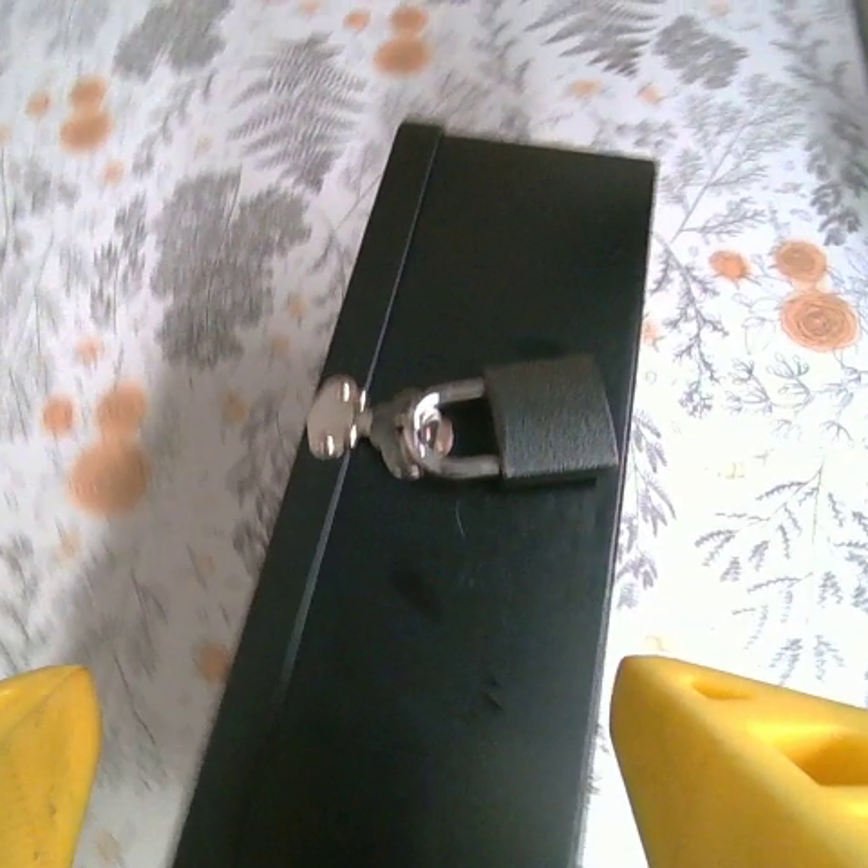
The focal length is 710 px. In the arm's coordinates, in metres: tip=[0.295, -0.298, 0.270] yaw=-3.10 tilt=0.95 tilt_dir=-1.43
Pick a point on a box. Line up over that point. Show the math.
Box: at (480, 617)
Spot straight below the gripper: (401, 738)
Gap right in the picture ~ 0.020 m
Gap up in the picture ~ 0.026 m
Picture right, in the arm's axes = (cos(yaw), sin(yaw)) = (cos(-3.10), sin(-3.10)) = (-0.999, -0.042)
Picture up, in the arm's axes = (-sin(yaw), cos(yaw)) = (0.042, -0.999)
Move = gap right * picture right + gap up * picture up = 0.020 * (-0.999, -0.042) + 0.026 * (0.042, -0.999) = (-0.019, -0.027) m
Target = tip + move = (0.295, -0.298) + (-0.019, -0.027) = (0.276, -0.325) m
Length of the move = sqrt((-0.019)**2 + (-0.027)**2) = 0.033 m
Lined up before the move (within 0.02 m)? 0.033 >= 0.02, so no
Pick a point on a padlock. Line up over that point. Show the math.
Padlock: at (550, 422)
Spot straight below the gripper: (401, 738)
Gap right in the picture ~ 0.042 m
Gap up in the picture ~ 0.071 m
Picture right, in the arm's axes = (cos(yaw), sin(yaw)) = (cos(-3.10), sin(-3.10)) = (-0.999, -0.042)
Picture up, in the arm's axes = (-sin(yaw), cos(yaw)) = (0.042, -0.999)
Move = gap right * picture right + gap up * picture up = 0.042 * (-0.999, -0.042) + 0.071 * (0.042, -0.999) = (-0.039, -0.073) m
Target = tip + move = (0.295, -0.298) + (-0.039, -0.073) = (0.256, -0.371) m
Length of the move = sqrt((-0.039)**2 + (-0.073)**2) = 0.083 m
Lined up before the move (within 0.02 m)? 0.083 >= 0.02, so no
